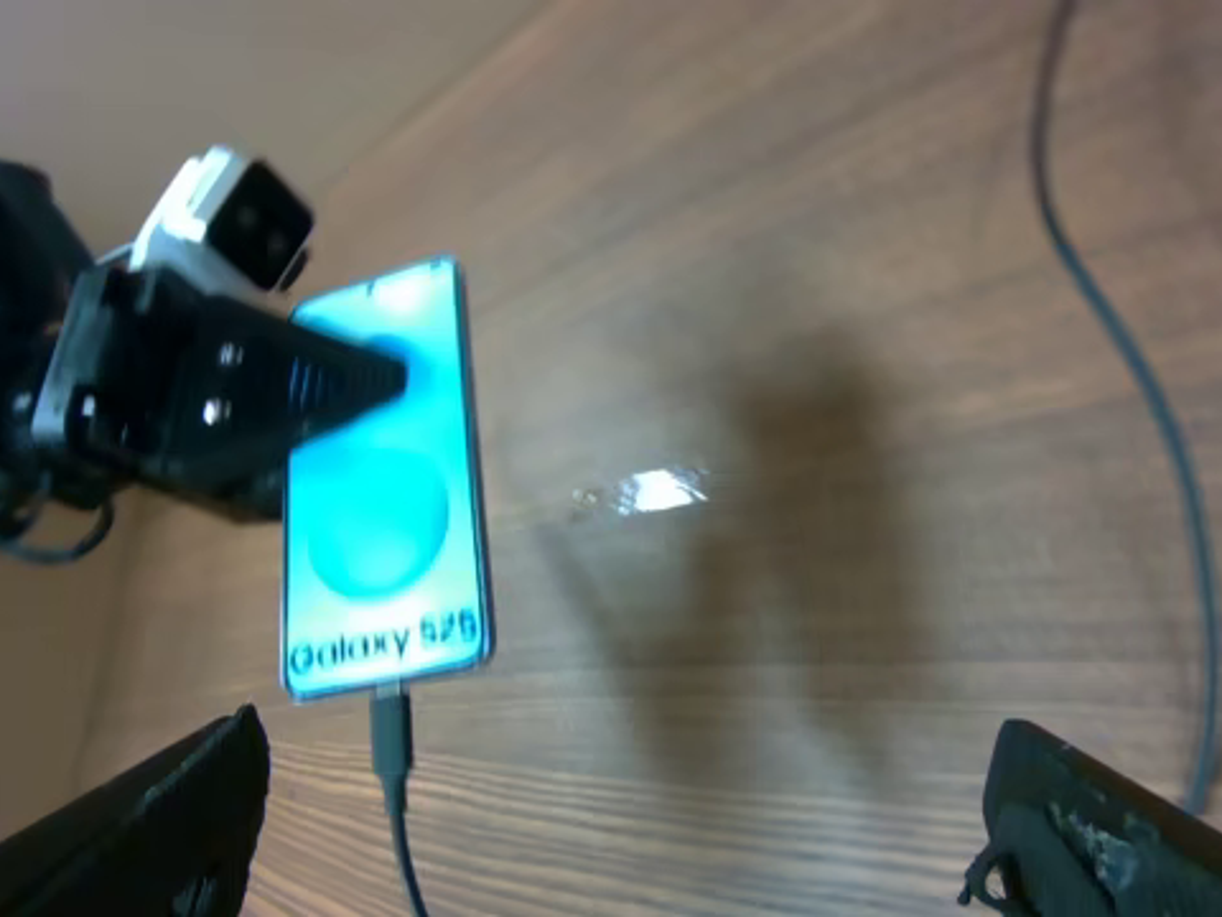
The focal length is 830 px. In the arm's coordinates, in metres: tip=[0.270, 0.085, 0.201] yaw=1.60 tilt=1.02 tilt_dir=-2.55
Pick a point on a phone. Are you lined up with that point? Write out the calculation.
Phone: at (388, 589)
Spot straight below the gripper: (1095, 776)
Error right in the picture: about -0.152 m
Error up in the picture: about 0.052 m
Picture right, in the arm's axes = (cos(yaw), sin(yaw)) = (cos(1.60), sin(1.60)) = (-0.029, 1.000)
Picture up, in the arm's axes = (-sin(yaw), cos(yaw)) = (-1.000, -0.029)
Move = error right * picture right + error up * picture up = -0.152 * (-0.029, 1.000) + 0.052 * (-1.000, -0.029) = (-0.048, -0.154) m
Target = tip + move = (0.270, 0.085) + (-0.048, -0.154) = (0.222, -0.069) m
Length of the move = sqrt((-0.048)^2 + (-0.154)^2) = 0.161 m
Lined up (within 0.02 m)? 0.161 >= 0.02, so no
